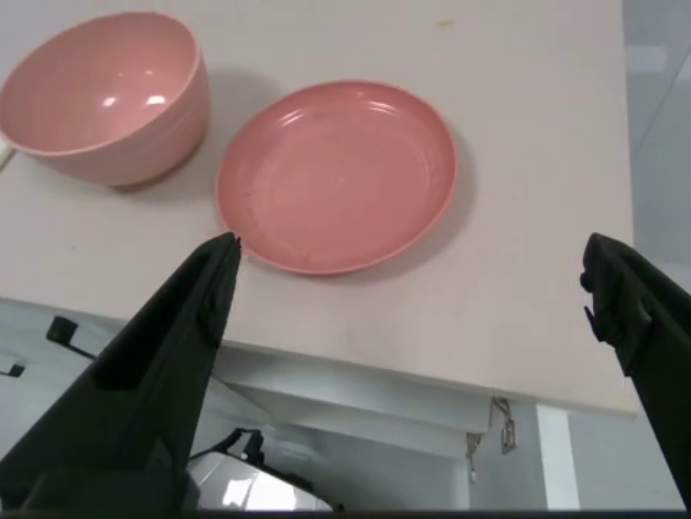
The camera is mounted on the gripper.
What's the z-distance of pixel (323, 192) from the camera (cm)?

34.0 cm

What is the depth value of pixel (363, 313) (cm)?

28.4 cm

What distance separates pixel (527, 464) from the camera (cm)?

29.2 cm

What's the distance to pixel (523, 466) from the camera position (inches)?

12.0 in

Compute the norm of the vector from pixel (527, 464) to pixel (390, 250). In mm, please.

165 mm

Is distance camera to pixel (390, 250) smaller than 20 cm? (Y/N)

N

